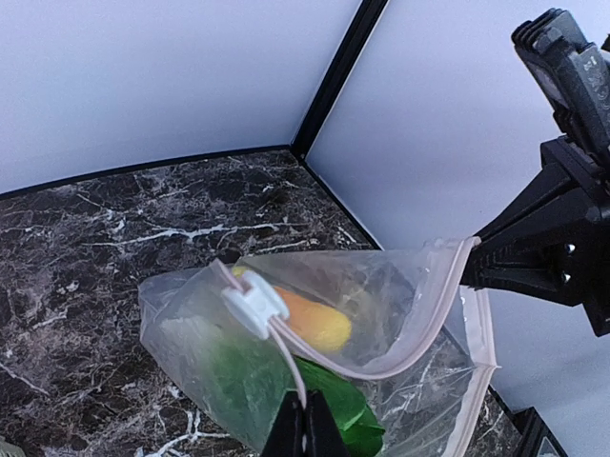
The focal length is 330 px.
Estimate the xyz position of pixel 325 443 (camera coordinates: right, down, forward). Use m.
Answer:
(0.006, 0.048, 0.063)

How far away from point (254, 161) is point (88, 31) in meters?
0.362

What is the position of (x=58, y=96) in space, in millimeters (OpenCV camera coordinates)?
(-309, -172, 322)

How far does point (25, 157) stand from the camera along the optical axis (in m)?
0.340

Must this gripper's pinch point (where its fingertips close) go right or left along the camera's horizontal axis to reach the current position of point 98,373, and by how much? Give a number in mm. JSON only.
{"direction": "left", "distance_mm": 200}

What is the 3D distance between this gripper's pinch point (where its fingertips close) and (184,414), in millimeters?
248

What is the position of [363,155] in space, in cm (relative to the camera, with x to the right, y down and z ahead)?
(12.9, -14.3, 61.6)

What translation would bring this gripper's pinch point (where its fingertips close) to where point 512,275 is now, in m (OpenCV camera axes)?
(0.111, -0.030, 0.053)

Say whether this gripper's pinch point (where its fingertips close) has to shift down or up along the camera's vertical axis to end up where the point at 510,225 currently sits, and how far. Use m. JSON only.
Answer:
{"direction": "up", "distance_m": 0.056}

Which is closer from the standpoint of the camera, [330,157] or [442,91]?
[442,91]

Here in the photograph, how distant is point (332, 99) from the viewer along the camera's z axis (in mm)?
625

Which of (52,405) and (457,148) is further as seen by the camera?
(457,148)

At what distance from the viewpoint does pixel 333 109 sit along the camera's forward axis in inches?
25.06

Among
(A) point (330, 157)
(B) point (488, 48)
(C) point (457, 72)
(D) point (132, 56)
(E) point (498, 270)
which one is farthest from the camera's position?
(A) point (330, 157)

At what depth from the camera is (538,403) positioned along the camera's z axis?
42.5 centimetres

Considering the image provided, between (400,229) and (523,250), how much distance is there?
480 mm

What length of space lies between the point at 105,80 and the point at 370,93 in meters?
0.449

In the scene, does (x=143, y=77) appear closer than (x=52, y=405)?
No

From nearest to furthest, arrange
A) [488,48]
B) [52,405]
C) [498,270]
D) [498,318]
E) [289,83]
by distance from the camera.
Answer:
[498,270] < [52,405] < [488,48] < [498,318] < [289,83]

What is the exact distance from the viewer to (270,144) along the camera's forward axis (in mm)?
670

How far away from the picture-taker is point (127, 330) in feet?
1.001

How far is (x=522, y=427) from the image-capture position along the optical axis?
15.69 inches

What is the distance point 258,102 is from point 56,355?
0.500 m

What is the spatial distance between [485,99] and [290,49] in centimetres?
33.1

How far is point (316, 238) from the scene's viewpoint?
0.513 meters

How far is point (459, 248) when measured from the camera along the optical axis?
0.463 ft

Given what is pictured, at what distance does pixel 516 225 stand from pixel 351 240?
412 mm
